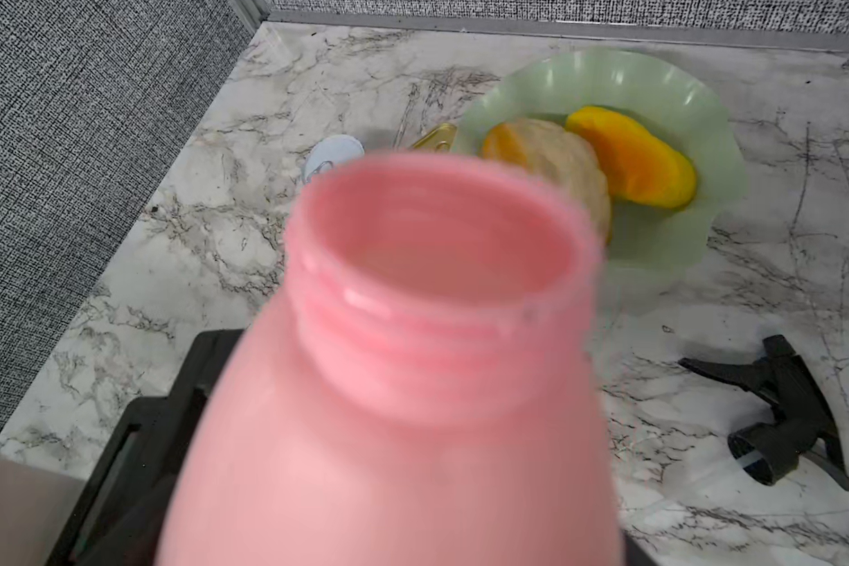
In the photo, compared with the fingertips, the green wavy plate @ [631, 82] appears higher.
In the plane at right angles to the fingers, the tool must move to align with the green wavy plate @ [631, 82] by 22.8 cm to the right and 2.5 cm up.
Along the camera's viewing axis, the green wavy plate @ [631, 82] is 41.6 cm out.
